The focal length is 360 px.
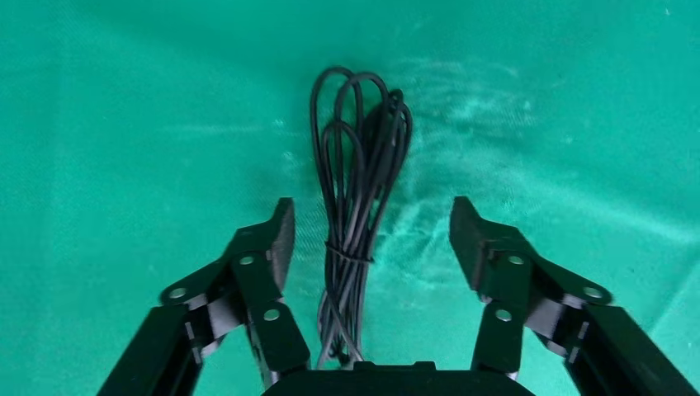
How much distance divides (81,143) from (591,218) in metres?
0.242

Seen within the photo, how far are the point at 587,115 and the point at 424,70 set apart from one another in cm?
8.2

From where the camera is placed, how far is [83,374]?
181mm

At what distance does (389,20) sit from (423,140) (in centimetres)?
5.2

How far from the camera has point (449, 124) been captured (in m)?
0.162

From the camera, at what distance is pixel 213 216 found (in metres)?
0.163

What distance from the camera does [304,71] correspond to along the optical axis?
14.8 centimetres

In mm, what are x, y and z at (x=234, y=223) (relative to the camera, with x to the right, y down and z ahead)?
(-54, 10, 165)

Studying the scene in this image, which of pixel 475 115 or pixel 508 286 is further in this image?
pixel 475 115

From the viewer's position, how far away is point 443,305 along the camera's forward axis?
194 millimetres

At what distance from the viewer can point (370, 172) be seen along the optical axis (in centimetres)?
15.7

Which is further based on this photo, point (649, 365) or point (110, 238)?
point (110, 238)

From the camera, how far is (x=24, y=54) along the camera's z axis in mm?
134

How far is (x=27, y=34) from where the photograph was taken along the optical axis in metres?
0.133

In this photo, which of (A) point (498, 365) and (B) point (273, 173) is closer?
(A) point (498, 365)

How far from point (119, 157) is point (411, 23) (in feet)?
0.440

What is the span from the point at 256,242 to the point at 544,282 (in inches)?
3.60

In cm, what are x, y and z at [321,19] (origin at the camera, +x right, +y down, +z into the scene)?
(-1.2, -7.3, 14.3)

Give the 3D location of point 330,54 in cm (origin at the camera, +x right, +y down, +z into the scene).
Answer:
(-0.9, -6.1, 14.7)

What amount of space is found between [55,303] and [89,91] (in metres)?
0.101

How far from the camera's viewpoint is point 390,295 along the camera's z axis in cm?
18.8
